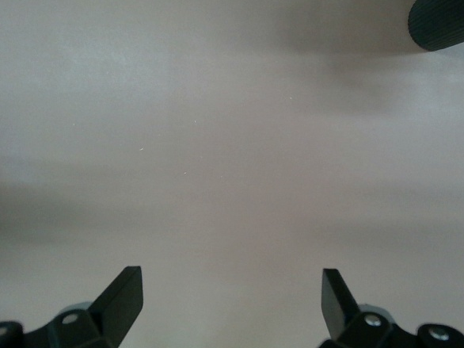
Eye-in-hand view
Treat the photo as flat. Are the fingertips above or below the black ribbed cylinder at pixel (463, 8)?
Below.
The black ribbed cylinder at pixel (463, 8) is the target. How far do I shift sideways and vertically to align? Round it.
0.26 m to the right; 0.22 m up.
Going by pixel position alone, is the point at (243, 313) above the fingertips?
No.
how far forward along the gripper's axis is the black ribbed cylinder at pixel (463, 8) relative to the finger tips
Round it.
0.22 m.
